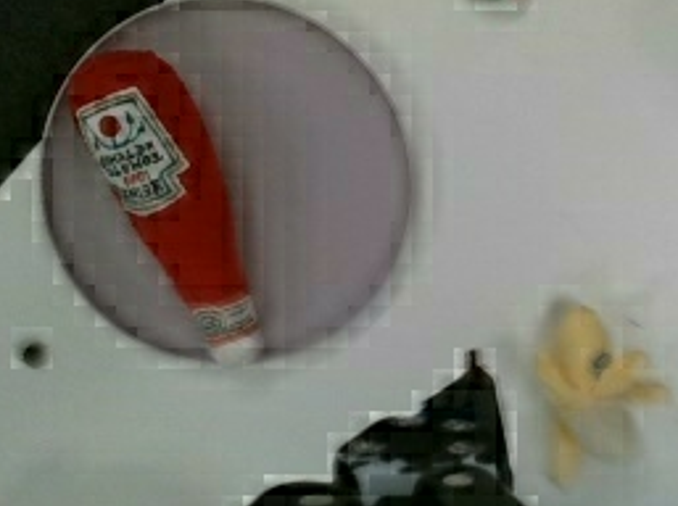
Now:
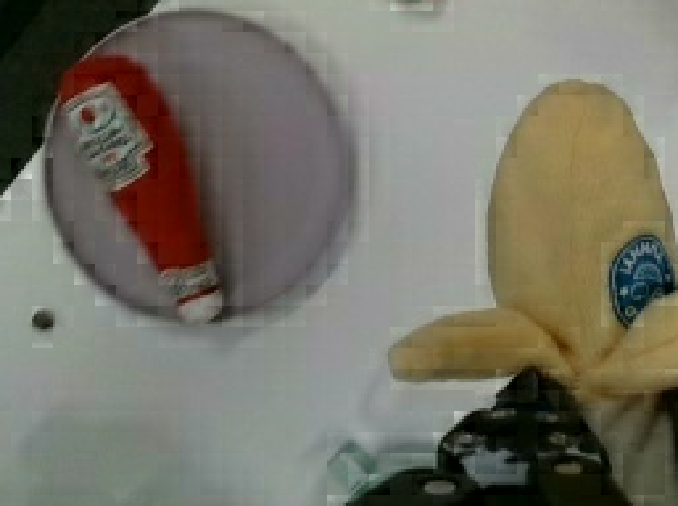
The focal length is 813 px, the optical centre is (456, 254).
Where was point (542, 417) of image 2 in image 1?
on the gripper
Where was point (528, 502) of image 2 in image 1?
on the gripper
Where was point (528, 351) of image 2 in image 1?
moved
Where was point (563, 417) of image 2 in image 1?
on the gripper
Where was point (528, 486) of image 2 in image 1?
on the gripper
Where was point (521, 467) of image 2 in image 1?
on the gripper
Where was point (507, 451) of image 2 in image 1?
on the gripper
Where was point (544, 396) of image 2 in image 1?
on the gripper
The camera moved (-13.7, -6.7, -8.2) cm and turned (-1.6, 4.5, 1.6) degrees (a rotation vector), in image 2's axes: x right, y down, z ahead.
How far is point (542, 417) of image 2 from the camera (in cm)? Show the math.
Match in image 1: it moves with the camera, so can't triangulate
Depth ≈ 13.6 cm
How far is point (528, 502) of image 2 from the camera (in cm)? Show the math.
Match in image 1: it moves with the camera, so can't triangulate
Depth ≈ 10.6 cm
